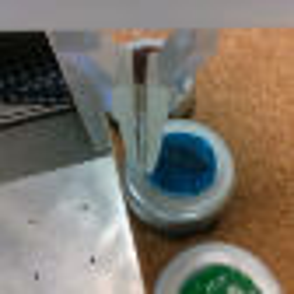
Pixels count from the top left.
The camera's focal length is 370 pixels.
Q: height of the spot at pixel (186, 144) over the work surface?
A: 45 mm
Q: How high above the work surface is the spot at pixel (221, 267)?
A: 39 mm
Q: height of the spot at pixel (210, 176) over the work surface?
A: 42 mm
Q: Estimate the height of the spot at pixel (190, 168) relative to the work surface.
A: 45 mm
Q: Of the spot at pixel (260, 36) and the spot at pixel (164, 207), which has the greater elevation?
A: the spot at pixel (164, 207)
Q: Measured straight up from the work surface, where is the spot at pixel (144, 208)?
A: 34 mm
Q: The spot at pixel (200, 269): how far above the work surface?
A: 38 mm
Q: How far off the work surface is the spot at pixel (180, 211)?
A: 37 mm
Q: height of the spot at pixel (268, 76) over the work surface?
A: 0 mm
